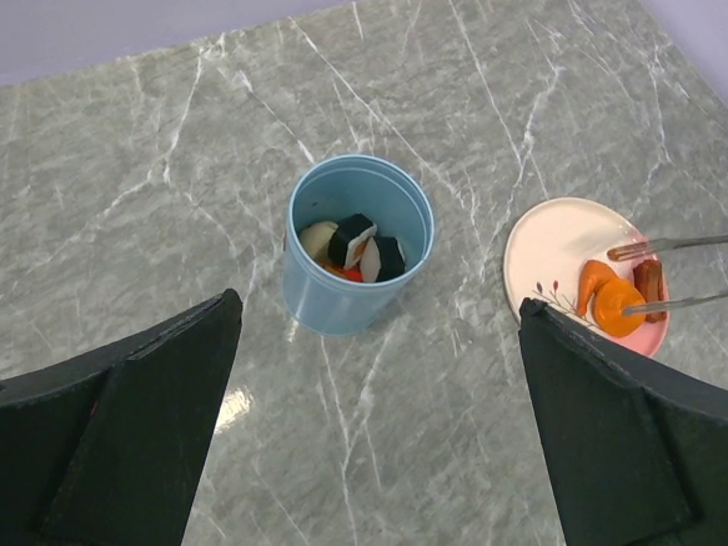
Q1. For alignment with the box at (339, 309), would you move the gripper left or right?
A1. left

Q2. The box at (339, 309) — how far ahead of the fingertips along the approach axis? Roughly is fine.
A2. ~13 cm

